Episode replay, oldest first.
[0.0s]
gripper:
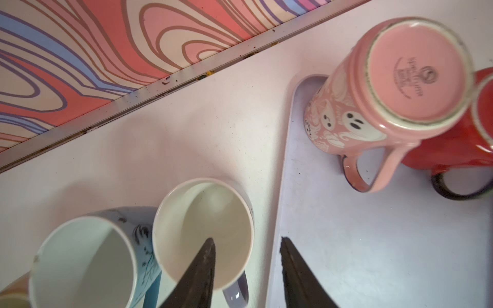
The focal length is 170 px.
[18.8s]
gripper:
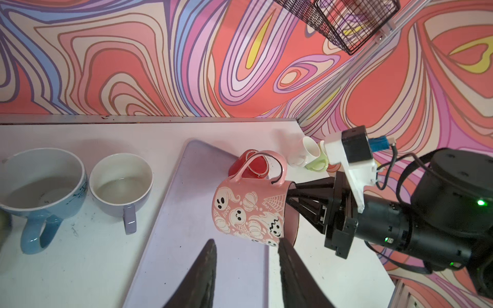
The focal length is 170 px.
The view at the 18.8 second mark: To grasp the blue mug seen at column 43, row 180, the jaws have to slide left.
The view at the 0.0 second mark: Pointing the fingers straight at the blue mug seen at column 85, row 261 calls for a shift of 14.9 cm left and 6.9 cm down.
